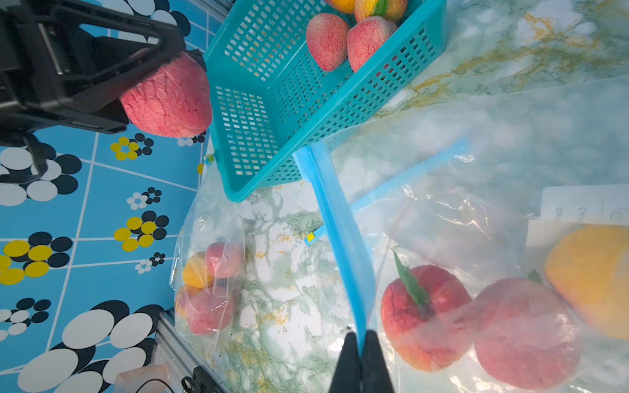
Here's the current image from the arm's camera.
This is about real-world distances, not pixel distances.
the point at <261, 9> to the point at <608, 141> dist	46.8 cm
deeper of the point at <357, 268> and the point at <300, 182>	the point at <300, 182>
the point at <300, 182> ↔ the point at <74, 195> distance	45.7 cm
